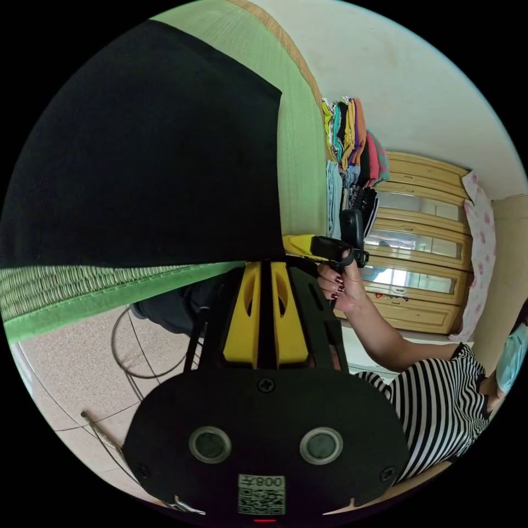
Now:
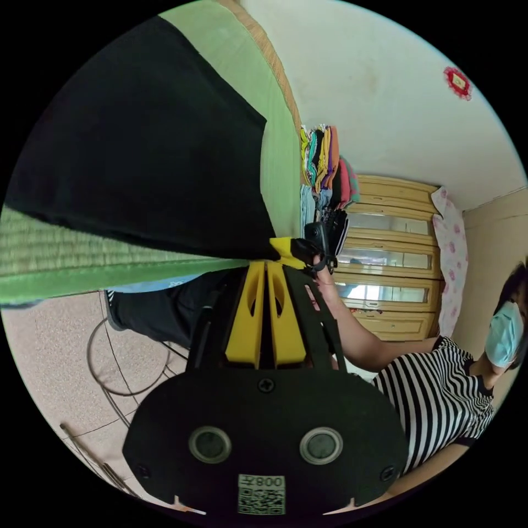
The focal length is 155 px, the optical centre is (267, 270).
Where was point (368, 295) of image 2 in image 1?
[394, 280]
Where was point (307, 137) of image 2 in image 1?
[330, 110]
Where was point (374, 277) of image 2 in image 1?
[402, 262]
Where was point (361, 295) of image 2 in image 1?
[388, 280]
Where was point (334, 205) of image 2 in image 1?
[362, 183]
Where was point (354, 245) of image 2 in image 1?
[383, 226]
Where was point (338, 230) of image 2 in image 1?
[367, 209]
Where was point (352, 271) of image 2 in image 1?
[380, 254]
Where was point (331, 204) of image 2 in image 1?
[359, 181]
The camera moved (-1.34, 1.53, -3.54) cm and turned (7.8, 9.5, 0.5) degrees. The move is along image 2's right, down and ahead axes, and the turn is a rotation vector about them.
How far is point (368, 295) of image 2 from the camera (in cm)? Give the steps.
Same point in image 1: (394, 280)
Lens distortion: too large to triangulate
Estimated depth ≈ 193.8 cm
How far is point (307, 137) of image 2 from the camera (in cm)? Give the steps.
Same point in image 1: (330, 110)
Lens distortion: too large to triangulate
Estimated depth ≈ 95.2 cm
